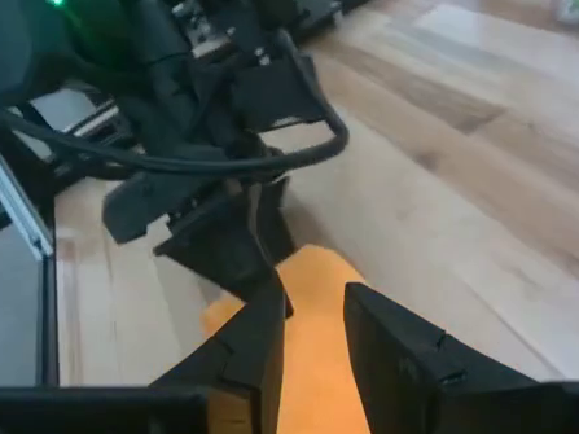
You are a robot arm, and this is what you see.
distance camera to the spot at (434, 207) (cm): 29.5
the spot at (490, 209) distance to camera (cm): 27.8
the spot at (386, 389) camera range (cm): 7.8
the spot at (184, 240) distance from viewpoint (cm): 19.6
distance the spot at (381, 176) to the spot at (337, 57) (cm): 21.2
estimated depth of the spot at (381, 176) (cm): 33.2
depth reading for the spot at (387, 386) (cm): 7.8
